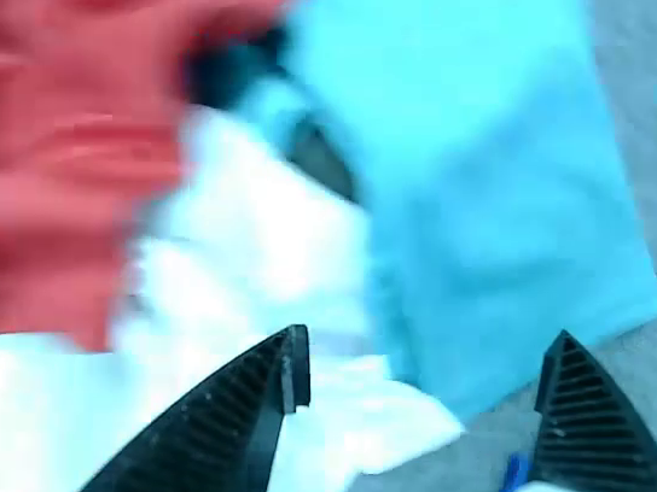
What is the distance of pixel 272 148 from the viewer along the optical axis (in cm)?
22.9

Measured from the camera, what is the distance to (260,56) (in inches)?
9.20

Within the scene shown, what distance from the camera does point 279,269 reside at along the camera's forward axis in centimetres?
22.3

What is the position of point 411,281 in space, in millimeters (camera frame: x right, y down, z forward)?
(34, 15, 227)

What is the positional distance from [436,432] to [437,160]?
113 mm

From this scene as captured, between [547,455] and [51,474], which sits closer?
[547,455]

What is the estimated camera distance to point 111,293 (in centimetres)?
21.7

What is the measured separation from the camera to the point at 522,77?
231 mm

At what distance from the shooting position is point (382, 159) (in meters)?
0.227

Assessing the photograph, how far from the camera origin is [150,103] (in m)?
0.220

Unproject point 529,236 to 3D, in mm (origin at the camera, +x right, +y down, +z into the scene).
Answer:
(85, -4, 232)

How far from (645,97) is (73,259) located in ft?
0.808

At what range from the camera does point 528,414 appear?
9.17 inches

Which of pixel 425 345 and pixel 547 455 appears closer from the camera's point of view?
pixel 547 455

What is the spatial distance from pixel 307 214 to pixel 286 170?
0.066 feet

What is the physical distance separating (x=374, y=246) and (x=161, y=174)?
0.091 metres

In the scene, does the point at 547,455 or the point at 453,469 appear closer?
the point at 547,455

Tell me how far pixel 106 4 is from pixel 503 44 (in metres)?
0.159

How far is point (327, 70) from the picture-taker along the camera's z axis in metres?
0.229

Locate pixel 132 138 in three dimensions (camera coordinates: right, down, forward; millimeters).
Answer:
(-78, -43, 220)
